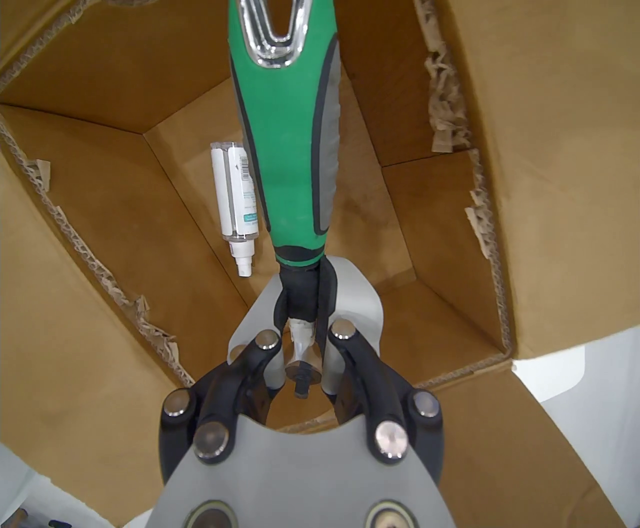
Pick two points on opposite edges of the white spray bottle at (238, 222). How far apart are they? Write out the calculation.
Actual span ≈ 14.6 cm
Edges: (228, 142), (246, 277)
Span in the image = √((246 - 228)² + (277 - 142)²) = 136 px
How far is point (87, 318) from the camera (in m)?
0.143
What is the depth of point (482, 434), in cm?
14.6
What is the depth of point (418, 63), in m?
0.129
